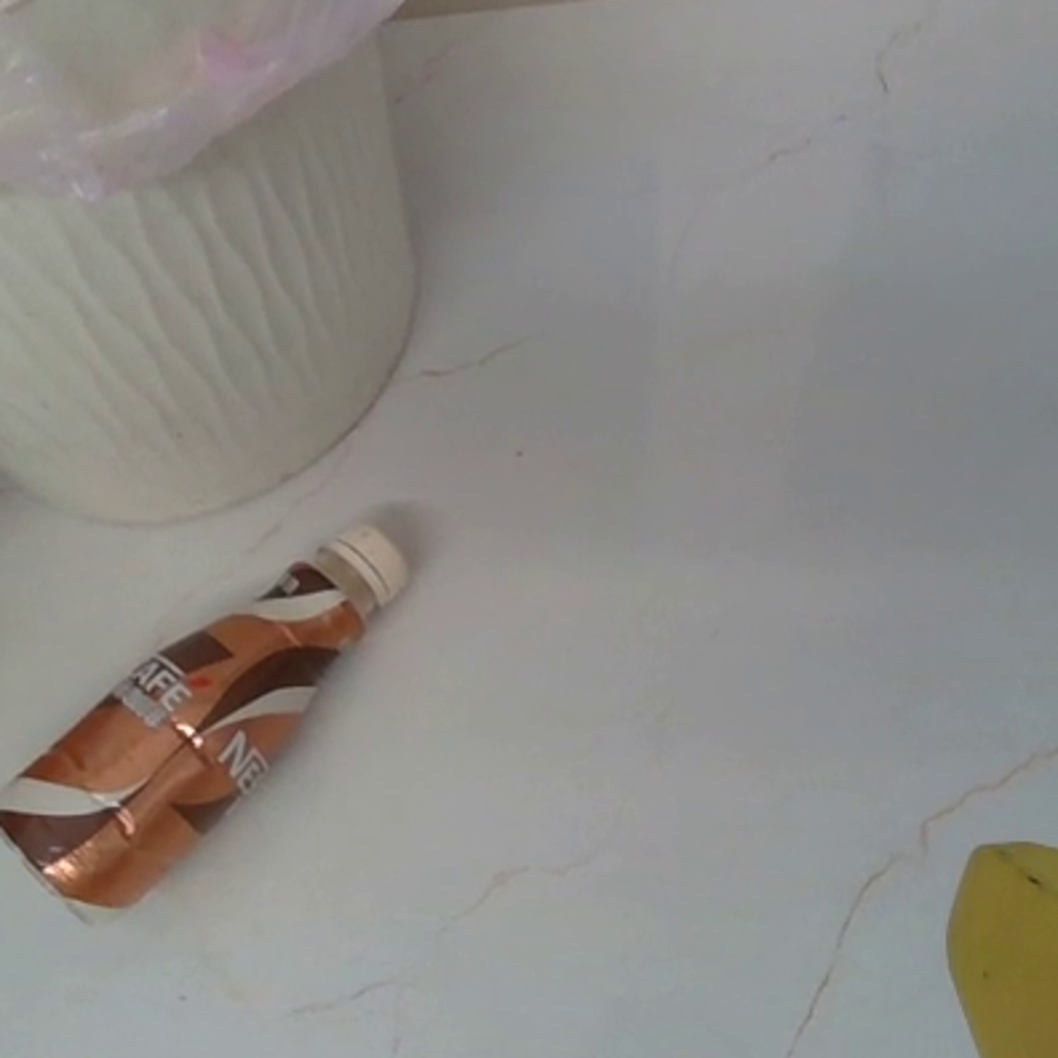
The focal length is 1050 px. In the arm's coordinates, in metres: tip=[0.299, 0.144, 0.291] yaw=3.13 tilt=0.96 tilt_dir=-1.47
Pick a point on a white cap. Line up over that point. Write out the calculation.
White cap: at (364, 549)
Going straight down, the gripper lands at: (569, 1020)
Offset right in the picture ≈ -0.065 m
Offset up in the picture ≈ 0.157 m
Picture right, in the arm's axes = (cos(yaw), sin(yaw)) = (cos(3.13), sin(3.13)) = (-1.000, 0.012)
Picture up, in the arm's axes = (-sin(yaw), cos(yaw)) = (-0.012, -1.000)
Move = offset right × picture right + offset up × picture up = -0.065 × (-1.000, 0.012) + 0.157 × (-0.012, -1.000) = (0.063, -0.158) m
New position = tip + move = (0.299, 0.144) + (0.063, -0.158) = (0.362, -0.014) m
Distance to move = √(0.063² + (-0.158)²) = 0.170 m
Lined up before the move (within 0.02 m)? 0.170 ≥ 0.02, so no
